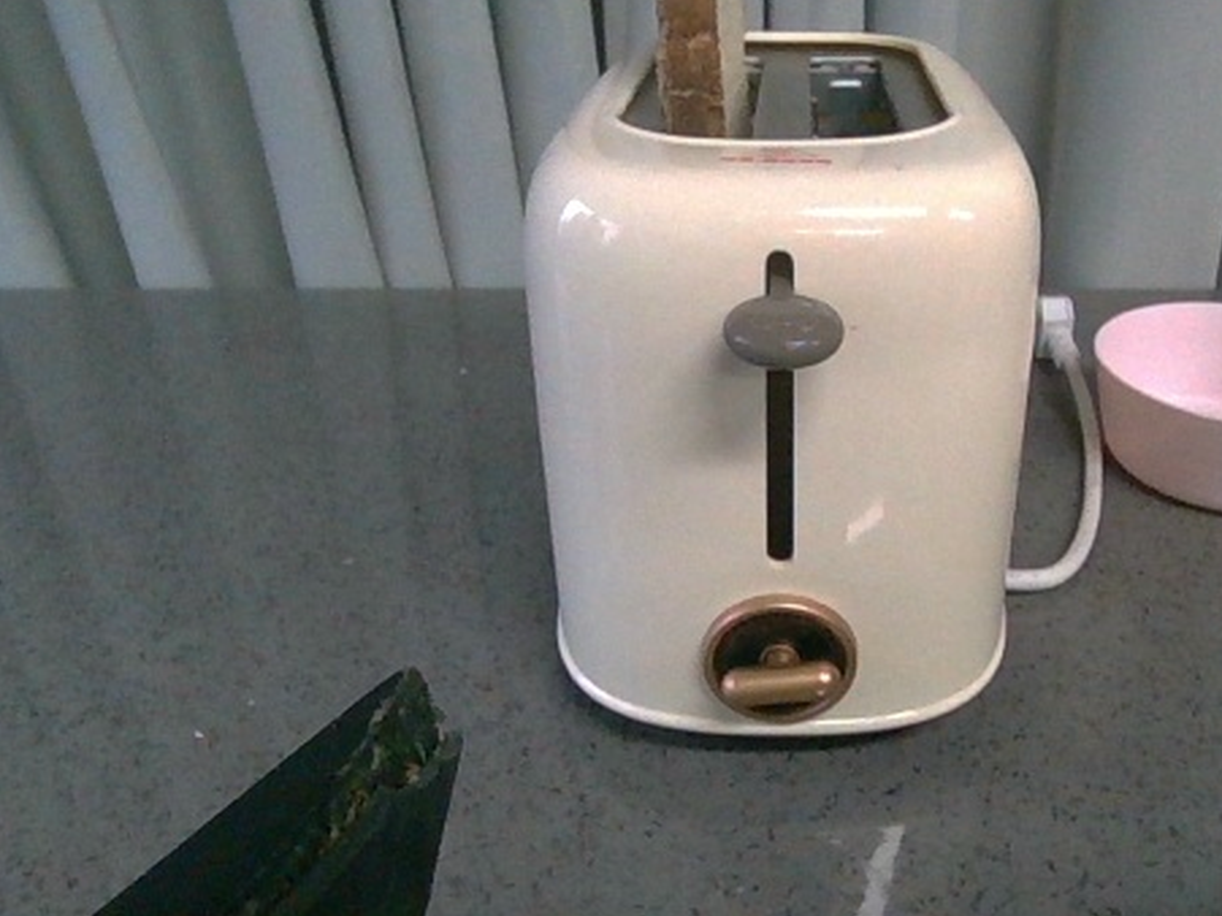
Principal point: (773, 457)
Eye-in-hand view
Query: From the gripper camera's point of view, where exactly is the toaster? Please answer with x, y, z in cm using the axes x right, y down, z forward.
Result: (0.2, -2.8, 21.5)
